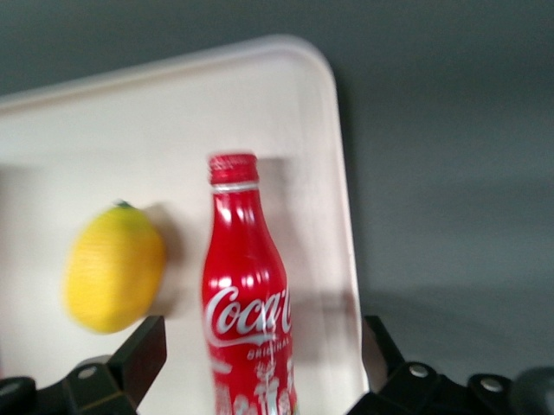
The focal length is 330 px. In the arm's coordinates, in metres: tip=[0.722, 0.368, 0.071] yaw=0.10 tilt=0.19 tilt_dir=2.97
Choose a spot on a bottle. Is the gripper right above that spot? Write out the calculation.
Bottle: at (245, 289)
Spot straight below the gripper: (272, 300)
Offset right in the picture ~ -0.013 m
Offset up in the picture ~ 0.008 m
Picture right, in the arm's axes = (cos(yaw), sin(yaw)) = (cos(0.10), sin(0.10)) = (0.995, 0.100)
Picture up, in the arm's axes = (-sin(yaw), cos(yaw)) = (-0.100, 0.995)
Move = offset right * picture right + offset up * picture up = -0.013 * (0.995, 0.100) + 0.008 * (-0.100, 0.995) = (-0.014, 0.007) m
Goal = tip + move = (0.722, 0.368) + (-0.014, 0.007) = (0.708, 0.375) m
Length of the move = sqrt((-0.014)**2 + 0.007**2) = 0.016 m
Lined up (within 0.02 m)? 0.016 < 0.02, so yes
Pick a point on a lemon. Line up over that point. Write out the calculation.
Lemon: at (116, 264)
Spot straight below the gripper: (272, 300)
Offset right in the picture ~ -0.100 m
Offset up in the picture ~ 0.016 m
Picture right, in the arm's axes = (cos(yaw), sin(yaw)) = (cos(0.10), sin(0.10)) = (0.995, 0.100)
Picture up, in the arm's axes = (-sin(yaw), cos(yaw)) = (-0.100, 0.995)
Move = offset right * picture right + offset up * picture up = -0.100 * (0.995, 0.100) + 0.016 * (-0.100, 0.995) = (-0.101, 0.006) m
Goal = tip + move = (0.722, 0.368) + (-0.101, 0.006) = (0.621, 0.374) m
Length of the move = sqrt((-0.101)**2 + 0.006**2) = 0.101 m
Lined up before the move (within 0.02 m)? 0.101 >= 0.02, so no
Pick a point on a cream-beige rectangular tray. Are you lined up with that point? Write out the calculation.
Cream-beige rectangular tray: at (132, 134)
Spot straight below the gripper: (272, 300)
Offset right in the picture ~ -0.124 m
Offset up in the picture ~ 0.105 m
Picture right, in the arm's axes = (cos(yaw), sin(yaw)) = (cos(0.10), sin(0.10)) = (0.995, 0.100)
Picture up, in the arm's axes = (-sin(yaw), cos(yaw)) = (-0.100, 0.995)
Move = offset right * picture right + offset up * picture up = -0.124 * (0.995, 0.100) + 0.105 * (-0.100, 0.995) = (-0.134, 0.092) m
Goal = tip + move = (0.722, 0.368) + (-0.134, 0.092) = (0.588, 0.460) m
Length of the move = sqrt((-0.134)**2 + 0.092**2) = 0.163 m
Lined up (within 0.02 m)? 0.163 >= 0.02, so no
